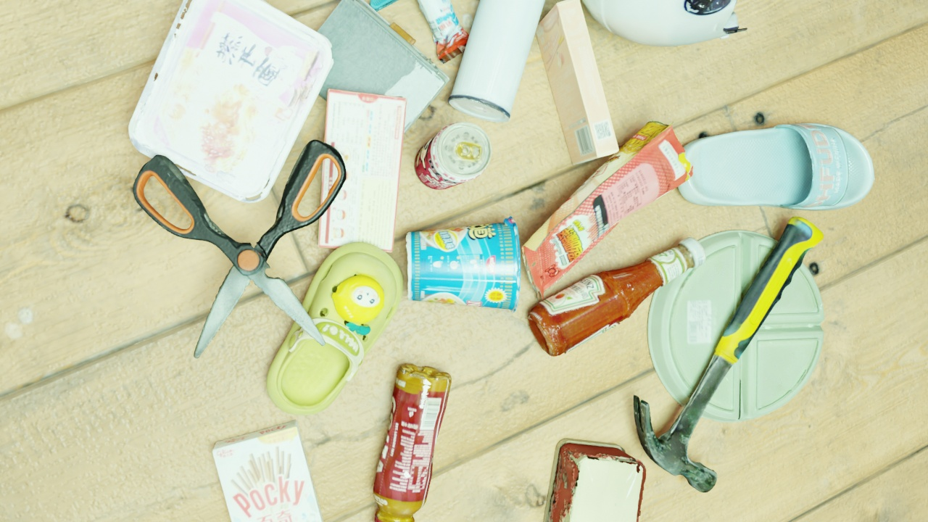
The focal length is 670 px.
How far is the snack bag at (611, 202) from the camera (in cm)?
69.9
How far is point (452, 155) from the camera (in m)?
0.621
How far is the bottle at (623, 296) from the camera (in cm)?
72.6
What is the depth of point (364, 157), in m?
0.652
